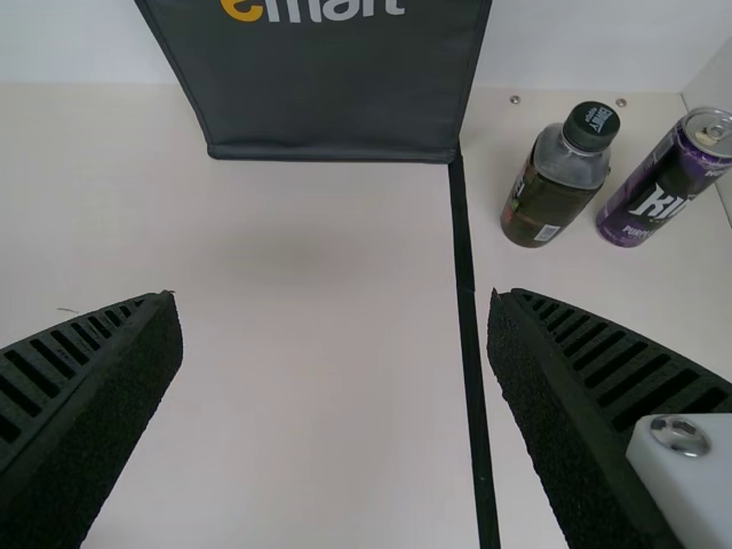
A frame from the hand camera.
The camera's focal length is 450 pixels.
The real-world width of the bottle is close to 6.7 centimeters.
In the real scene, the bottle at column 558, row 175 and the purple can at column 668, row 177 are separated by 10.3 centimeters, point to point.
